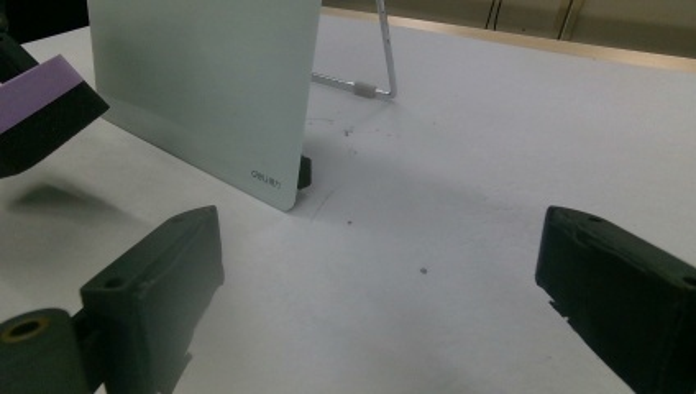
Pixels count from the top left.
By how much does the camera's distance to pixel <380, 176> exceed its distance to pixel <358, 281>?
Something like 5.7 cm.

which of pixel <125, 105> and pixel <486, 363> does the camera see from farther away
pixel <125, 105>

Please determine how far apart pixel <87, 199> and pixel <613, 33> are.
I get 149.3 cm.

